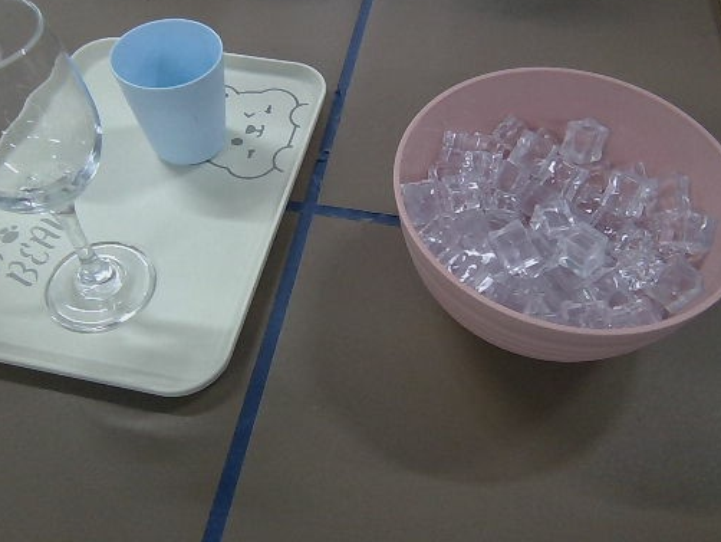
more remote of the spot at (23, 414) and the spot at (300, 171)	spot at (300, 171)
nearer of the spot at (303, 30) and the spot at (542, 134)	spot at (542, 134)
the spot at (99, 249) depth value (inches)	18.1
